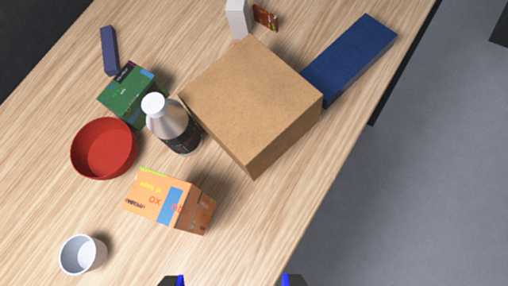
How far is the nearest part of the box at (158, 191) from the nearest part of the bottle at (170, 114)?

5.1 cm

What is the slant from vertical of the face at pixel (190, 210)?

0 degrees

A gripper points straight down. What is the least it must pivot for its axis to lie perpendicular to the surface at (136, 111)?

90 degrees

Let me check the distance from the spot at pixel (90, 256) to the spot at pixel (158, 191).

20.0 cm

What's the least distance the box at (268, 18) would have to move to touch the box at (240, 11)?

1.0 cm

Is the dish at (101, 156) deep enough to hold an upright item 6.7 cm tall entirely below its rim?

no

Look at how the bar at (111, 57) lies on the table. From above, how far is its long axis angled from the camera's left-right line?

75 degrees

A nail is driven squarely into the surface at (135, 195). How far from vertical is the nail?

0 degrees

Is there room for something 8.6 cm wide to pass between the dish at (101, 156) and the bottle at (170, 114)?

no

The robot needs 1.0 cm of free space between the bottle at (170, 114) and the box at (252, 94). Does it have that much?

no

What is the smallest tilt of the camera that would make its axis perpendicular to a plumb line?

69 degrees

